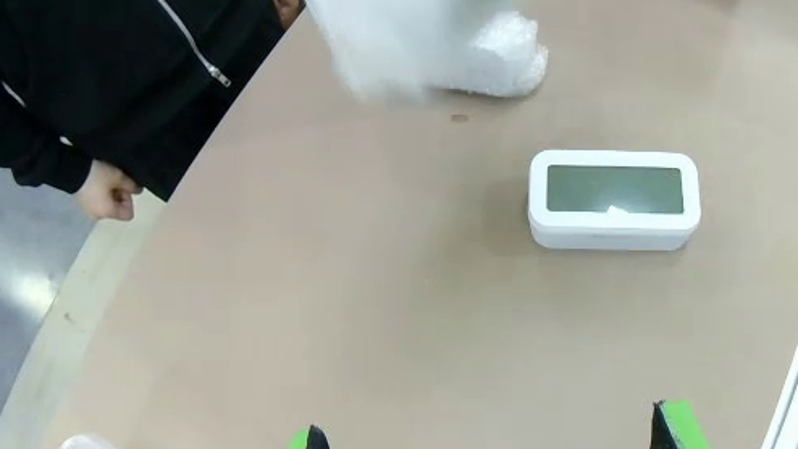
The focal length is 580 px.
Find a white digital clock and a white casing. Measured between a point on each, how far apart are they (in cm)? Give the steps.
White digital clock: pixel (624, 201), depth: about 44.2 cm
White casing: pixel (616, 231), depth: about 44.0 cm
Difference in the image plane: about 2.5 cm
Depth difference = 44.2 - 44.0 = 0.2 cm
Straight-line distance = sqrt(difference in the image plane^2 + depth difference^2) = sqrt(2.5^2 + 0.2^2) = 2.5 cm
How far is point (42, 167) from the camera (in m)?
0.567
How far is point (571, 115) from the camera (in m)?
0.525
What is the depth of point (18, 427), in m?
1.434
